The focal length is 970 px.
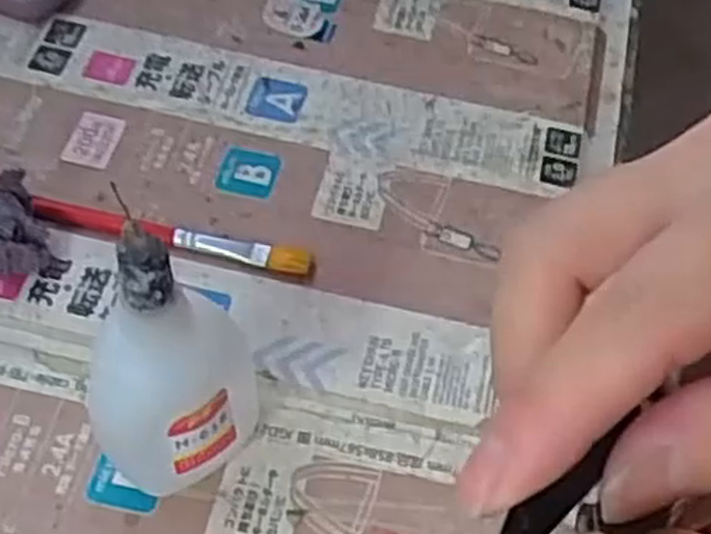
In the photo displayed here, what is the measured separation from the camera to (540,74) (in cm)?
37.5

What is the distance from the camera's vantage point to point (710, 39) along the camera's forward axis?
1.461 meters

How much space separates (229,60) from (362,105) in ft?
0.179

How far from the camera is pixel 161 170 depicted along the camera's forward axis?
13.43 inches

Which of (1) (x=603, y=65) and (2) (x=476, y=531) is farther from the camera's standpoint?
(1) (x=603, y=65)

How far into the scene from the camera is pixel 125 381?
23.2 cm

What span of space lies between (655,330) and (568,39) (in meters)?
0.268

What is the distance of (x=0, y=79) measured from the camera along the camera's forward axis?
0.362 meters

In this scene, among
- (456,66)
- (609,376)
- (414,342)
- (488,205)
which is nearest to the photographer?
(609,376)

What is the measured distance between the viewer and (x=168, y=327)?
0.226m

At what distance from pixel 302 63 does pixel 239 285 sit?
10.4 centimetres

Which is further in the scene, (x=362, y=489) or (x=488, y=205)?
(x=488, y=205)

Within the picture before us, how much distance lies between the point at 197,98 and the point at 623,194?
230mm

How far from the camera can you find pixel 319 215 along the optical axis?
0.332m

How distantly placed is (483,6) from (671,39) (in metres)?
1.117

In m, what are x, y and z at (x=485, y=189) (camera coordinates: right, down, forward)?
(0.046, -0.027, 0.342)

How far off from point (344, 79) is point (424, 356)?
0.403 feet

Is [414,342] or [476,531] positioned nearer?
[476,531]

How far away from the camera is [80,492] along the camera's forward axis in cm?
27.2

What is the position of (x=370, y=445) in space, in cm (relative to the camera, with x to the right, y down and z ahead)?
(0.5, 5.2, 28.3)

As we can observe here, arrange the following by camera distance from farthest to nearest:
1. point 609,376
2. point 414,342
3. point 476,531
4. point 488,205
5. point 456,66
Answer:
point 456,66
point 488,205
point 414,342
point 476,531
point 609,376

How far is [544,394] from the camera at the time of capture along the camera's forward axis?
5.64 inches

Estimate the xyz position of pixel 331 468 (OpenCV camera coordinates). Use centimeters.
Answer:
(-0.7, 5.8, 27.9)
